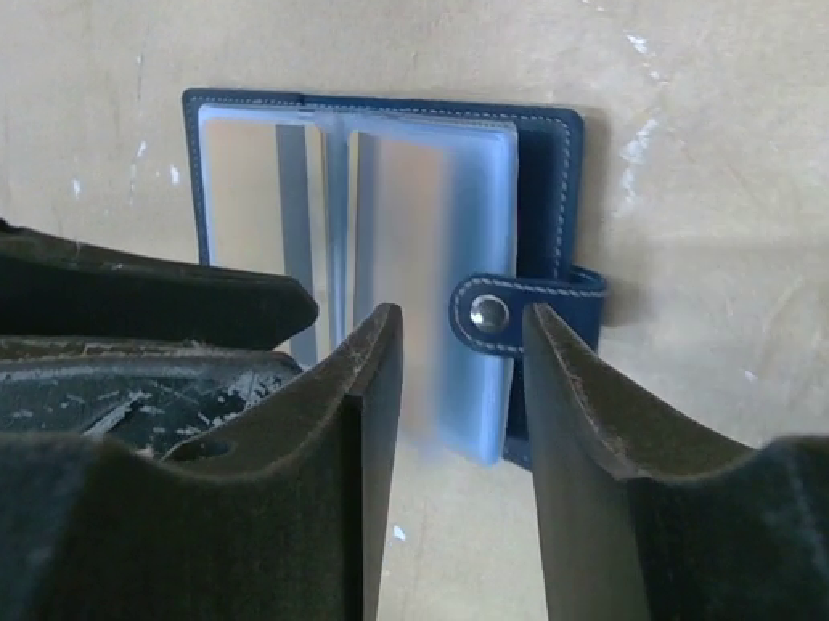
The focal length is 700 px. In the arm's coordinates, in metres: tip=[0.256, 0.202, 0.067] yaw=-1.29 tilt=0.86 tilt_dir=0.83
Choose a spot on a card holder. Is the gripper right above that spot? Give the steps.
Card holder: at (487, 299)
Going straight down, the gripper lands at: (557, 274)
Offset right in the picture ~ -0.013 m
Offset up in the picture ~ -0.006 m
Picture right, in the arm's axes = (cos(yaw), sin(yaw)) = (cos(-1.29), sin(-1.29)) = (0.277, -0.961)
Picture up, in the arm's axes = (-sin(yaw), cos(yaw)) = (0.961, 0.277)
Move = offset right * picture right + offset up * picture up = -0.013 * (0.277, -0.961) + (-0.006) * (0.961, 0.277) = (-0.009, 0.011) m
Target = tip + move = (0.256, 0.202) + (-0.009, 0.011) = (0.247, 0.213) m
Distance to move = sqrt((-0.009)**2 + 0.011**2) = 0.014 m
Lined up (within 0.02 m)? 0.014 < 0.02, so yes
